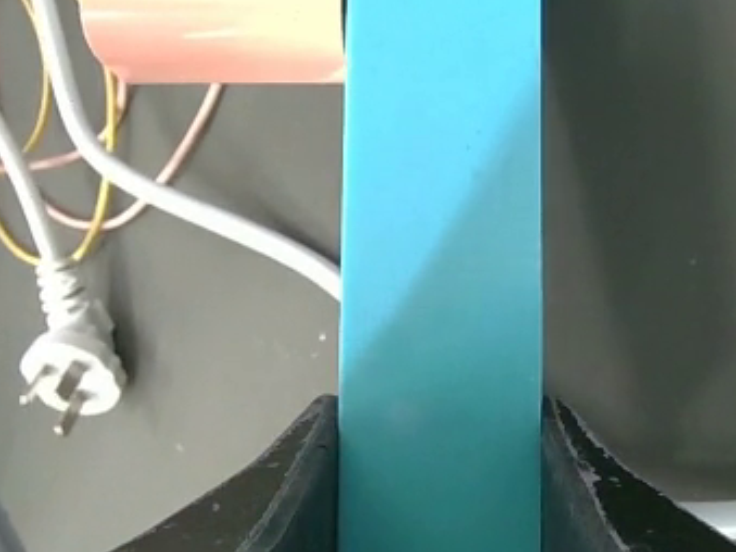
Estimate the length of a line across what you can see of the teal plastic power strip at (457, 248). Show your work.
Actual size ≈ 2.9 cm
Endpoints: (344, 247), (540, 249)
Size in pixels = √((540 - 344)² + (249 - 247)²) = 196 px
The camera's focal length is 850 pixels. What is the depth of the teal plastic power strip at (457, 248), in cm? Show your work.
Depth = focal length · actual size / size in pixels = 850 · 2.9 / 196 = 12.6 cm
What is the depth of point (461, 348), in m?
0.126
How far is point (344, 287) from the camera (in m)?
0.128
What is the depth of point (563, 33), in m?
0.177
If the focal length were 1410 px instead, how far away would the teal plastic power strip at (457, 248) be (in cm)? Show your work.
Depth = focal length · actual size / size in pixels = 1410 · 2.9 / 196 = 20.9 cm
